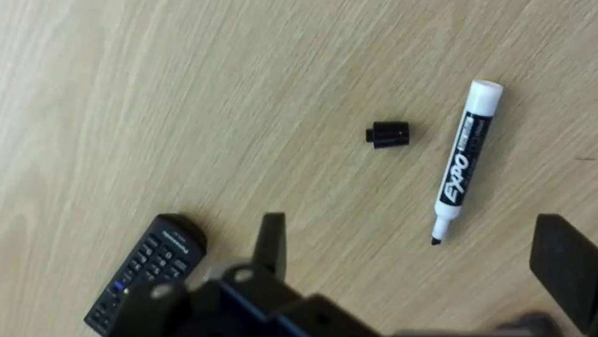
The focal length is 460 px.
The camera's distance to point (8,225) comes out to 18 inches.
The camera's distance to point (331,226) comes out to 14 inches.
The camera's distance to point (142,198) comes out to 16 inches.
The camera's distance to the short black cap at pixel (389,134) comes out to 12 inches.
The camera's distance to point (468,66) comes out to 11 inches.
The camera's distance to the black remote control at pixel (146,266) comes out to 16 inches.
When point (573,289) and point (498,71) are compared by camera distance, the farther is point (498,71).
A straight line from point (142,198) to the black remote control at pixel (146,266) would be 2 inches long.
